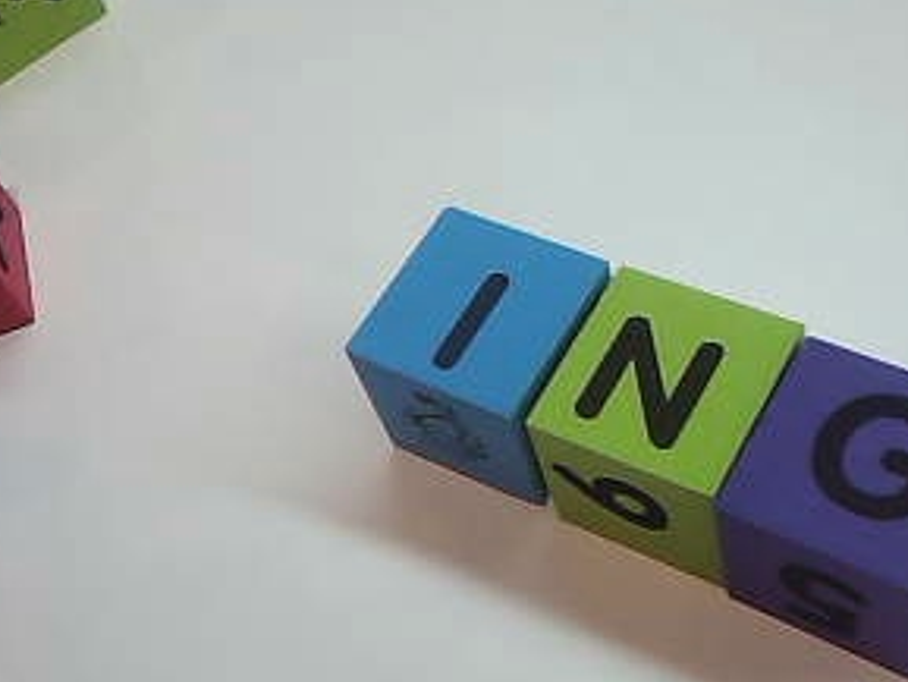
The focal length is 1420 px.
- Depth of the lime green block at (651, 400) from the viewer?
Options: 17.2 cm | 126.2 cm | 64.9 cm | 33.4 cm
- 33.4 cm
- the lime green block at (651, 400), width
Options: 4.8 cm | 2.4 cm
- 4.8 cm
